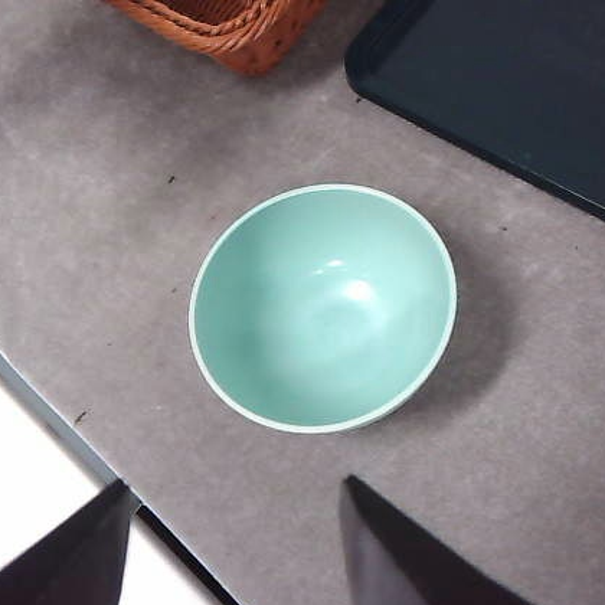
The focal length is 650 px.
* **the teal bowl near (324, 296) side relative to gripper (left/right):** right
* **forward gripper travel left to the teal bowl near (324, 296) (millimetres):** 221
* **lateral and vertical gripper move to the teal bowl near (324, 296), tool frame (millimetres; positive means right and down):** [48, 27]
